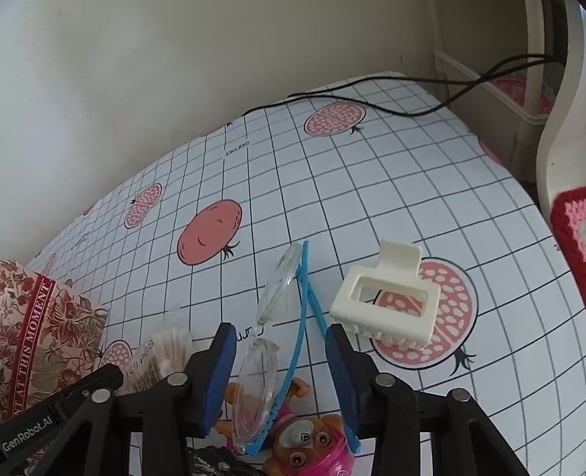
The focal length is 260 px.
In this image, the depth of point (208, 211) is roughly 24.5 centimeters.
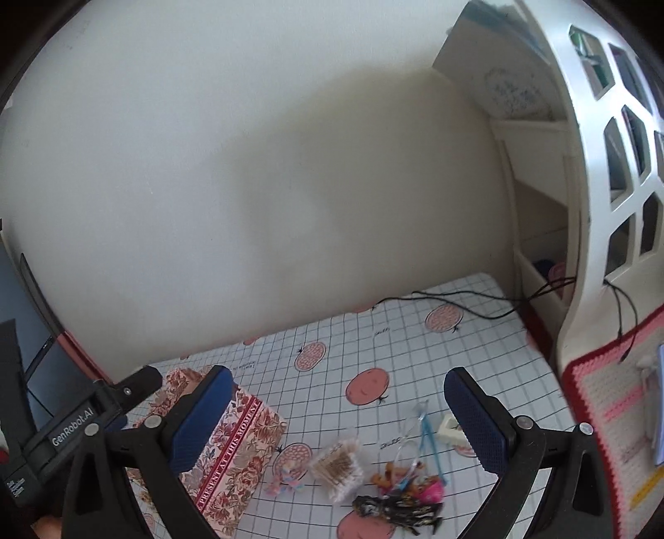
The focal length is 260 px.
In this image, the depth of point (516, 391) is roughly 25.5 centimeters.
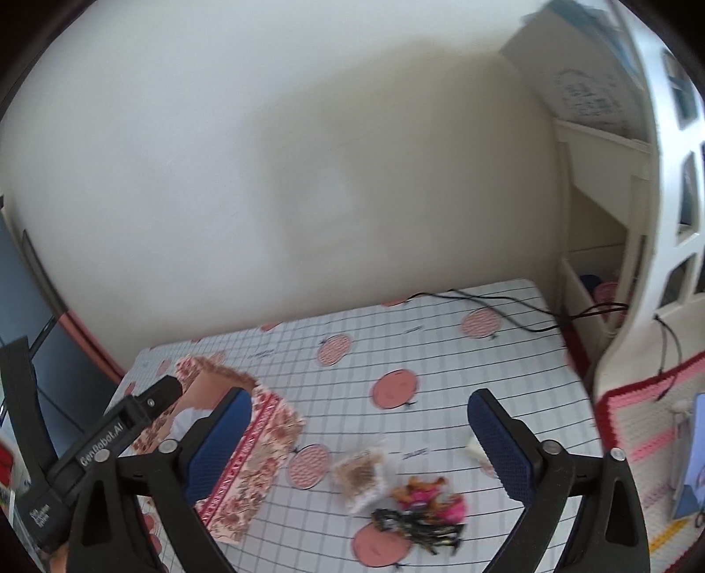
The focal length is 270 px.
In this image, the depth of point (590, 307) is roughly 32.5 centimeters.
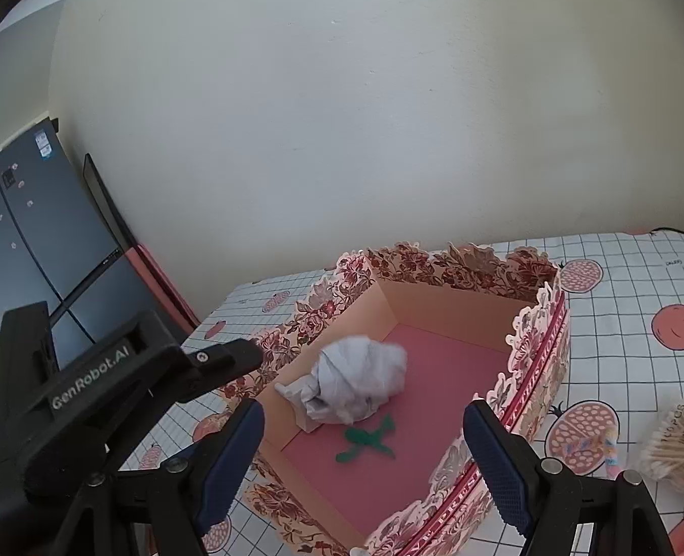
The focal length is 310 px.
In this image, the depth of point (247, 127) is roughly 63.6 centimeters.
